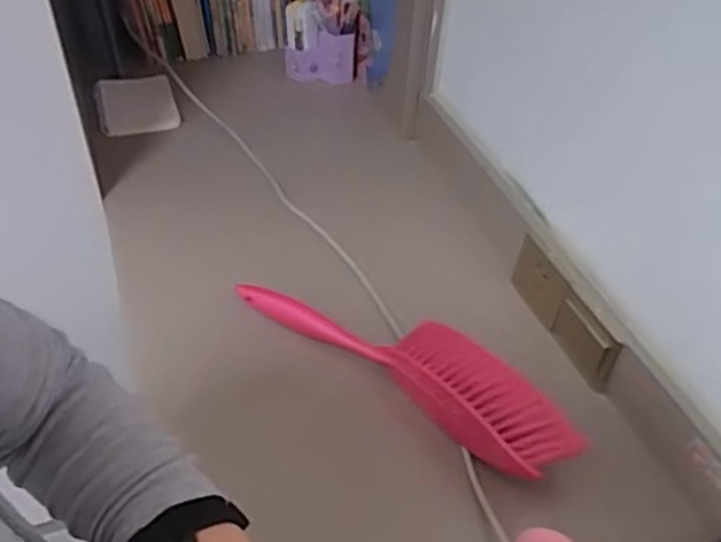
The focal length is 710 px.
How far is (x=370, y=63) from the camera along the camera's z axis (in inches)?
43.63

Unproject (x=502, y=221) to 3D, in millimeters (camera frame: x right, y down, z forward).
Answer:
(173, -61, 862)

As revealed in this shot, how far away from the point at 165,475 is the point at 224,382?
0.45 meters

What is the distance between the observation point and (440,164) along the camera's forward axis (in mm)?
1012

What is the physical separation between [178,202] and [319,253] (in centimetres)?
22.3

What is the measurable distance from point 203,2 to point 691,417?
0.93 metres

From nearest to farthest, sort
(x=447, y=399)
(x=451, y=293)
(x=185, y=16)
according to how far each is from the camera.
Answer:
1. (x=447, y=399)
2. (x=451, y=293)
3. (x=185, y=16)

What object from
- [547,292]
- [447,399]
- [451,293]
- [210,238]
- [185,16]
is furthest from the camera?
[185,16]

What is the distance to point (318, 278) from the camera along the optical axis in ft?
2.77

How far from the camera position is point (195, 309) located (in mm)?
825

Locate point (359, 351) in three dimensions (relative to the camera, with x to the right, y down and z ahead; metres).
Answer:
(-0.001, 0.084, 0.730)

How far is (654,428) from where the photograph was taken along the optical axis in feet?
2.16

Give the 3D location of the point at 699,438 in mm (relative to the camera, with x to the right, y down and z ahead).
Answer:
(296, 146, 615)

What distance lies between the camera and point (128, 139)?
104.6cm

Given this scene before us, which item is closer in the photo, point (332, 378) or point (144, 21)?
point (332, 378)

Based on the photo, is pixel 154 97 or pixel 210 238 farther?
pixel 154 97

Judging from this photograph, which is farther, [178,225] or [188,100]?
[188,100]

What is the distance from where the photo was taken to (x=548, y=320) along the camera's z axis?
0.79 meters

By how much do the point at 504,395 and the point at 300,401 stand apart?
25.1 centimetres

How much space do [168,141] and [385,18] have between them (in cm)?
36.7

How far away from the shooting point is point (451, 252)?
1.00 metres

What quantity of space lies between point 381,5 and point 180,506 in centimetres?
85.2

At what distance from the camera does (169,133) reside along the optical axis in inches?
41.02
